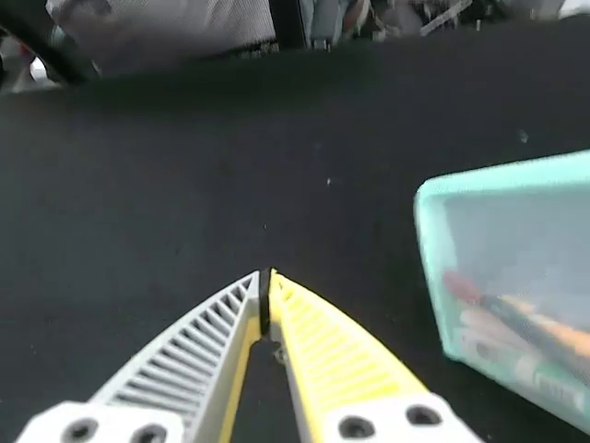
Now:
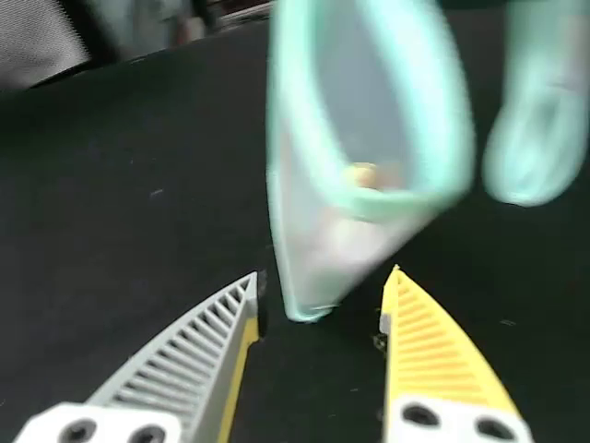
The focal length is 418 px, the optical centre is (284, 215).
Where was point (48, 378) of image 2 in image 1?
hidden
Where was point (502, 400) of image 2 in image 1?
on the gripper
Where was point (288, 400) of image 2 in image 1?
hidden
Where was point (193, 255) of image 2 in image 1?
[354, 250]
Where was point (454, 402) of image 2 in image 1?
on the gripper
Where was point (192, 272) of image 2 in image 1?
[350, 267]
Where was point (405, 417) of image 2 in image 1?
on the gripper
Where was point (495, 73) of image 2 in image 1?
out of view
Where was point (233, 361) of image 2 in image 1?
on the gripper
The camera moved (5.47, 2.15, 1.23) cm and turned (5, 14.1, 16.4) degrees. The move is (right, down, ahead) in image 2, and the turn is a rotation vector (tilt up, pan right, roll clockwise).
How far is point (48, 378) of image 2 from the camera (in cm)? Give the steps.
Same point in image 1: hidden, so can't triangulate
Depth by eye ~ 28.0 cm
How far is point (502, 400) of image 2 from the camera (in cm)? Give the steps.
Same point in image 1: it moves with the camera, so can't triangulate
Depth by eye ~ 7.9 cm
